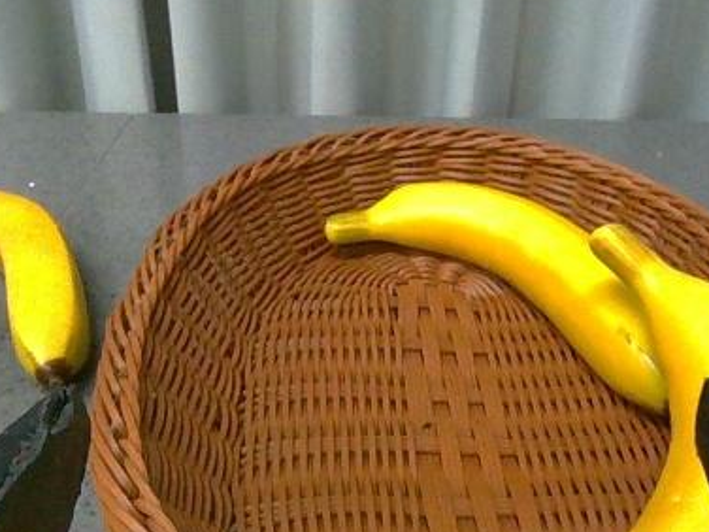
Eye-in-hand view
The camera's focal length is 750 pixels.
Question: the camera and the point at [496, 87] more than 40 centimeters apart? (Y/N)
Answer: Y.

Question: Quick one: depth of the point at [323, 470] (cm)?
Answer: 27.8 centimeters.

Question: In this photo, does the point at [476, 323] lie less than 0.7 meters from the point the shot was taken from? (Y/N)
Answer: Y.

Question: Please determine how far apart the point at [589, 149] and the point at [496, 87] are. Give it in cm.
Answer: Estimated: 10.4 centimeters.

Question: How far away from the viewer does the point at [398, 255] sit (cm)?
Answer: The camera is 40.2 centimeters from the point at [398, 255].

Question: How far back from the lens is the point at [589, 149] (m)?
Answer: Its depth is about 0.583 meters.

